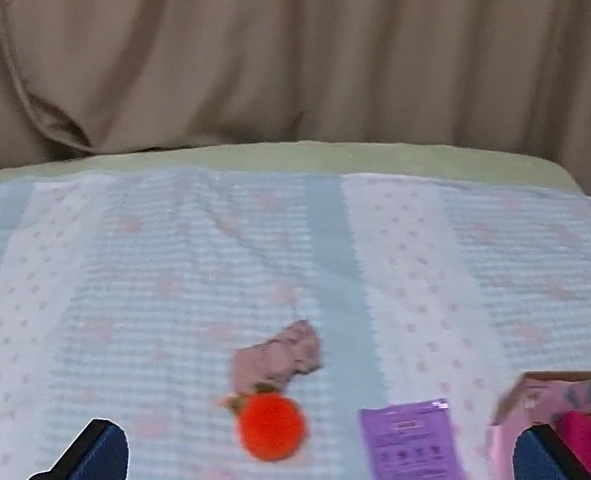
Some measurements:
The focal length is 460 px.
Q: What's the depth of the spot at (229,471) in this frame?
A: Approximately 0.455 meters.
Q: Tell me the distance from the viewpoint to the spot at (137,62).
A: Approximately 0.751 meters.
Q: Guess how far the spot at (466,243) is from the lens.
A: Approximately 0.739 meters.
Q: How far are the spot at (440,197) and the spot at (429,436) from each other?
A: Approximately 0.475 meters.
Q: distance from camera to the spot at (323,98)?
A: Approximately 0.876 meters.
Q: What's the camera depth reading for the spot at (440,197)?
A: Approximately 0.828 meters.
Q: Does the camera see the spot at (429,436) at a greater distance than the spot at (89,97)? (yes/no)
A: No.
